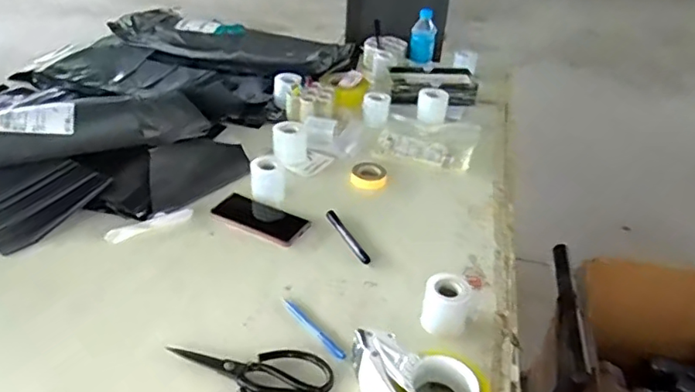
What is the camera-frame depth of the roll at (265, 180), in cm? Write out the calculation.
Edge pixels: (267, 155), (267, 204)
Actual size parallel to the image plane ≈ 8.8 cm
Size in the image = 204 - 155 = 49 px
Focal length ≈ 560 px
Depth = focal length * actual size / size in the image = 560 * 8.8 / 49 = 100.6 cm
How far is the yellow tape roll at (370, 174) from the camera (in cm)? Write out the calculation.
Edge pixels: (349, 176), (387, 176)
Actual size parallel to the image plane ≈ 7.2 cm
Size in the image = 387 - 349 = 38 px
Depth = focal length * actual size / size in the image = 560 * 7.2 / 38 = 106.1 cm
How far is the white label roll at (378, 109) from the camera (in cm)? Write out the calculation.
Edge pixels: (376, 91), (376, 127)
Actual size parallel to the image plane ≈ 8.2 cm
Size in the image = 127 - 91 = 36 px
Depth = focal length * actual size / size in the image = 560 * 8.2 / 36 = 127.6 cm
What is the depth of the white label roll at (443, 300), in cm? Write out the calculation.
Edge pixels: (446, 272), (446, 336)
Actual size parallel to the image plane ≈ 8.8 cm
Size in the image = 336 - 272 = 64 px
Depth = focal length * actual size / size in the image = 560 * 8.8 / 64 = 77.0 cm
